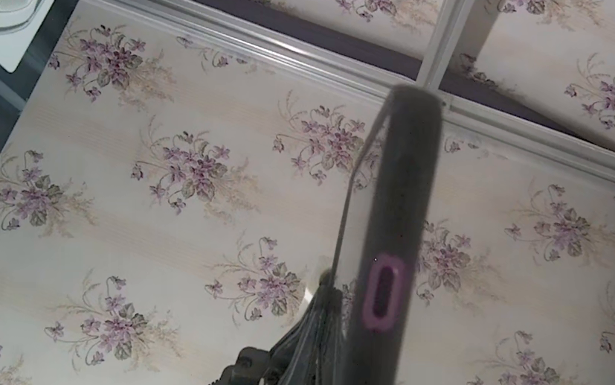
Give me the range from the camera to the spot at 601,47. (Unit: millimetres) ~599 millimetres
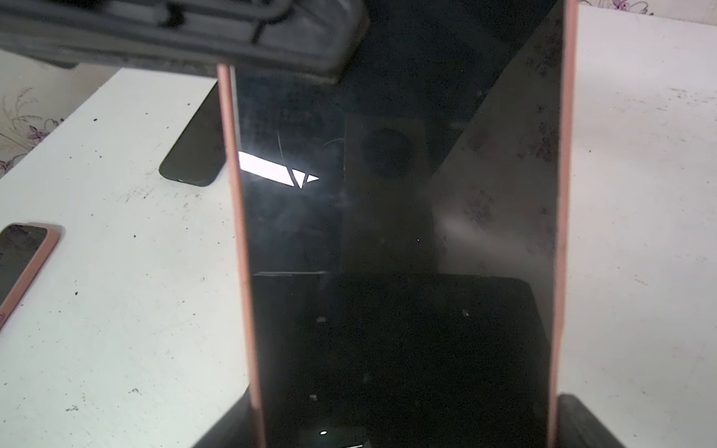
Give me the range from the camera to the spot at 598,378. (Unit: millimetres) ~232 millimetres
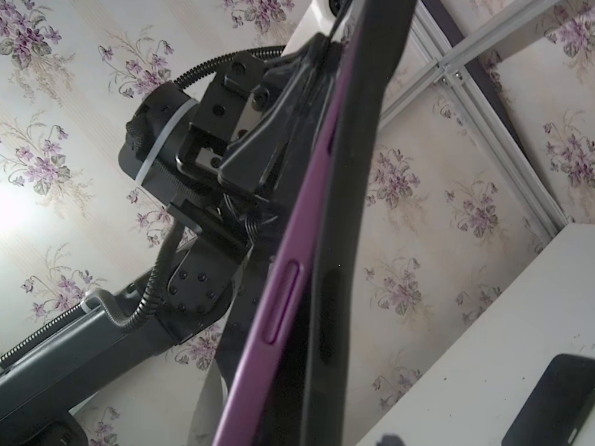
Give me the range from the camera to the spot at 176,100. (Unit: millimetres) ~288 millimetres
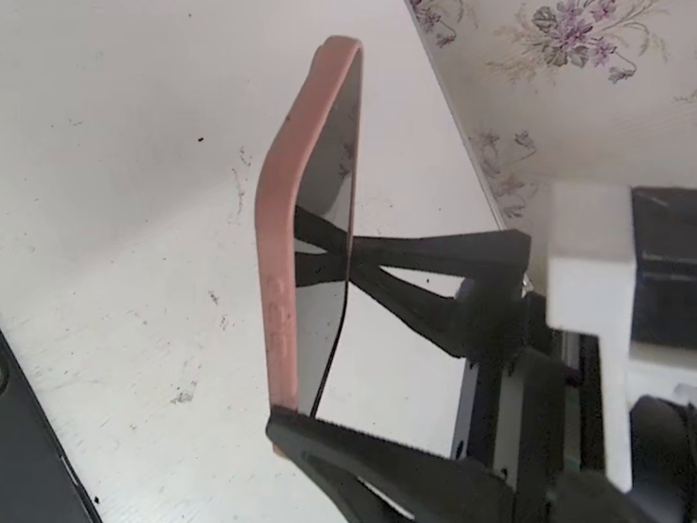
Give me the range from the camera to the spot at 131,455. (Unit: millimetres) ~378 millimetres
